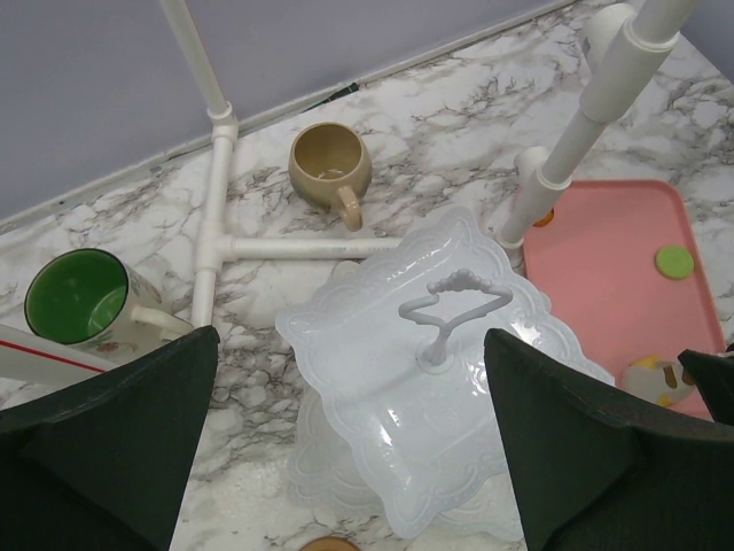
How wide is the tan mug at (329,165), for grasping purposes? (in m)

0.098 metres

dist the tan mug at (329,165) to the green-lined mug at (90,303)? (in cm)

32.6 centimetres

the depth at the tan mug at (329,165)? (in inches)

22.9 inches

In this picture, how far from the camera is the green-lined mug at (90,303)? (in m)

0.505 metres

